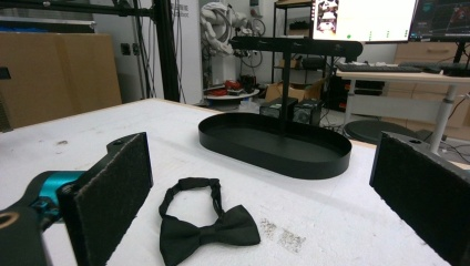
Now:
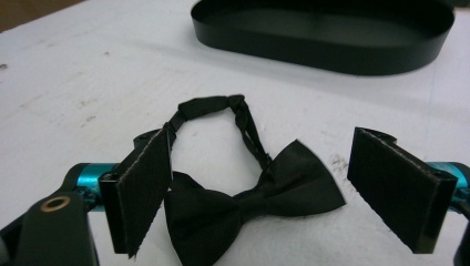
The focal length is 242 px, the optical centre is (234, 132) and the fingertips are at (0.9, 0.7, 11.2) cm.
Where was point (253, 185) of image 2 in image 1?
[210, 224]
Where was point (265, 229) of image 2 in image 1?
[213, 251]
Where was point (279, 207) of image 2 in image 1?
[223, 237]
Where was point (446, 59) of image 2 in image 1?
[348, 175]
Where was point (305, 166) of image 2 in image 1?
[242, 218]
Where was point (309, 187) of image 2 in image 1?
[241, 229]
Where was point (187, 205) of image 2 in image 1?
[172, 227]
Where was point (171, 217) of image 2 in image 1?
[162, 233]
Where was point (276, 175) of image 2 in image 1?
[224, 220]
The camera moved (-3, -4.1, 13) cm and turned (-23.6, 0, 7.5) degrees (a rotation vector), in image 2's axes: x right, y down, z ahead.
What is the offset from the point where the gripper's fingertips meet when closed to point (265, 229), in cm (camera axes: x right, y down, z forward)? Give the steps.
Match in image 1: (213, 251)
Lens distortion: small
With the camera's turn undone = (213, 251) rotated by (23.6, 0, -7.5) degrees = (223, 145)
Disparity in y = 145 − 229 = -84 px
Pixels from centre = 145 − 132 = 13 px
Depth = (focal length × move down − pixels from centre × move ahead) / disparity = (242 × (-4.1) − 13 × 13) / (-84) = (-992.2 − 169) / (-84) = -1161.2 / (-84) = 13.8 cm
Right of the camera = (x − centre x) × depth / focal length = (265 − 234) × 13.8 / 242 = 1.8 cm
Down from the camera = (y − centre y) × depth / focal length = (229 − 132) × 13.8 / 242 = 5.5 cm
Offset = (right, down, depth) − fingertips = (1.8, 5.5, 13.8) − (0.9, 0.7, 11.2) = (0.9, 4.8, 2.6) cm
Would the fingertips close on that exact spot? no
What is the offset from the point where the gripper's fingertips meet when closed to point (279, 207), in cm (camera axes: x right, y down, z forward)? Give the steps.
Match in image 1: (223, 237)
Lens distortion: small
With the camera's turn undone = (223, 237) rotated by (23.6, 0, -7.5) degrees = (230, 132)
Disparity in y = 132 − 207 = -75 px
Pixels from centre = 132 − 132 = 0 px
Depth = (focal length × move down − pixels from centre × move ahead) / disparity = (242 × (-4.1) − 0 × 13) / (-75) = (-992.2 − 0) / (-75) = -992.2 / (-75) = 13.2 cm
Right of the camera = (x − centre x) × depth / focal length = (279 − 234) × 13.2 / 242 = 2.5 cm
Down from the camera = (y − centre y) × depth / focal length = (207 − 132) × 13.2 / 242 = 4.1 cm
Offset = (right, down, depth) − fingertips = (2.5, 4.1, 13.2) − (0.9, 0.7, 11.2) = (1.6, 3.4, 2.0) cm
Would the fingertips close on that exact spot? no
